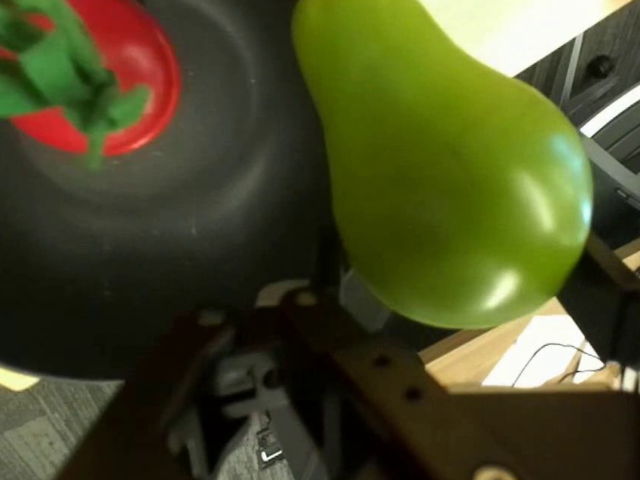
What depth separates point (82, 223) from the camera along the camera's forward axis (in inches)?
8.98

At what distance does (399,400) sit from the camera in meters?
0.081

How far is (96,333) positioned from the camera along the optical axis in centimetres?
21.6

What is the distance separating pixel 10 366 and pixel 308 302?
12.3cm

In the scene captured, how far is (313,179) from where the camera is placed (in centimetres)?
24.2

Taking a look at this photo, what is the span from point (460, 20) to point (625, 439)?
0.228 meters

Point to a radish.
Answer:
(142, 63)

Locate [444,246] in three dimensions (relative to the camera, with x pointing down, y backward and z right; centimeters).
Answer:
(0.2, -12.3, 2.8)

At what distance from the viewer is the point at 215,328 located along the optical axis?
0.112 m

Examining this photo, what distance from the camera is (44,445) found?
1341 mm

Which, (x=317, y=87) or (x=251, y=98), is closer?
(x=317, y=87)

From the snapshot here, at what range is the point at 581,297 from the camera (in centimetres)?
13.4

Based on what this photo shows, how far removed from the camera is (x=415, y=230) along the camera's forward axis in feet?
0.415

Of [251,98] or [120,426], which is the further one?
[251,98]

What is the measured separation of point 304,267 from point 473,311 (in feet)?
0.377

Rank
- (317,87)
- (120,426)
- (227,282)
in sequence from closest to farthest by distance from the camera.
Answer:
(120,426)
(317,87)
(227,282)

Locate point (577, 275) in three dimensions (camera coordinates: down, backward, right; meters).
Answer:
(0.009, -0.135, 0.065)

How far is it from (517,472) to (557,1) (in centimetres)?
28.0
